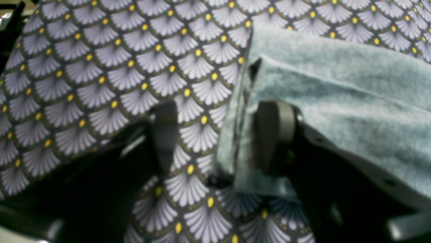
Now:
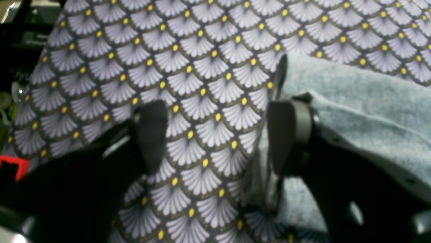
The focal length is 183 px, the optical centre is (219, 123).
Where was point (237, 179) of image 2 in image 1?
[207, 154]
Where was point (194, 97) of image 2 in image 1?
[163, 74]
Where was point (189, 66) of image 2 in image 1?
[158, 45]
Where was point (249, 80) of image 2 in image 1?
[219, 56]
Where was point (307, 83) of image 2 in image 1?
[274, 50]
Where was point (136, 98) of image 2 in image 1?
[102, 77]
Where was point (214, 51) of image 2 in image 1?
[184, 29]
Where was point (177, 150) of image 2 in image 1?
hidden
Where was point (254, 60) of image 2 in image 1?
[224, 37]
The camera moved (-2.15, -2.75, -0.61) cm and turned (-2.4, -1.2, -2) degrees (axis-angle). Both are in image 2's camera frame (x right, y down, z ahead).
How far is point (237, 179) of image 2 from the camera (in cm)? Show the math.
In image 1: (207, 154)
Lens distortion: small
Corrected for the turn = (207, 154) rotated by (2.4, 1.2, 2) degrees = (210, 146)
Disparity in y = 146 - 179 = -33 px
Pixels from centre = 146 - 123 = 23 px
Depth = (focal length * move down - pixels from centre * move ahead) / disparity = (183 * (-2.75) - 23 * (-0.61)) / (-33) = (-503.25 - (-14.03)) / (-33) = -489.22 / (-33) = 14.8 cm
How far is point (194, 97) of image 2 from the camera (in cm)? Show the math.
In image 1: (163, 74)
Lens distortion: small
Corrected for the turn = (163, 74) rotated by (2.4, 1.2, 2) degrees = (168, 64)
Disparity in y = 64 - 97 = -33 px
Pixels from centre = 64 - 123 = -59 px
Depth = (focal length * move down - pixels from centre * move ahead) / disparity = (183 * (-2.75) - (-59) * (-0.61)) / (-33) = (-503.25 - 35.99) / (-33) = -539.24 / (-33) = 16.3 cm
